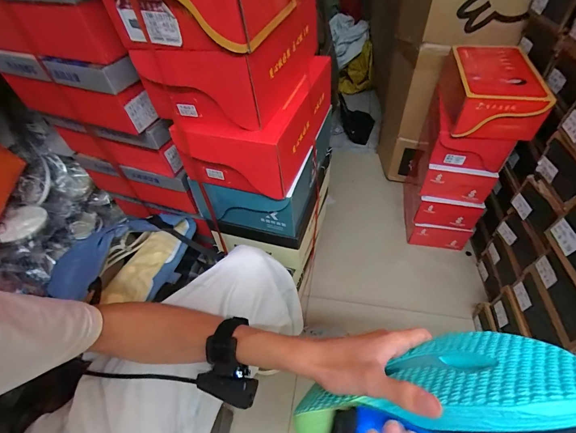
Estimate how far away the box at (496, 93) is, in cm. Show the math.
Opposite edges: (439, 97), (555, 97)
Physical size ≈ 31.4 cm
Size in pixels = 555 - 439 = 116 px
Focal length ≈ 300 px
Depth = focal length × physical size / size in pixels = 300 × 31.4 / 116 = 81.2 cm
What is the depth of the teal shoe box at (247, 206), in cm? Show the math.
Opposite edges: (189, 188), (331, 120)
Physical size ≈ 35.4 cm
Size in pixels = √((331 - 189)² + (188 - 120)²) = 157 px
Depth = focal length × physical size / size in pixels = 300 × 35.4 / 157 = 67.6 cm
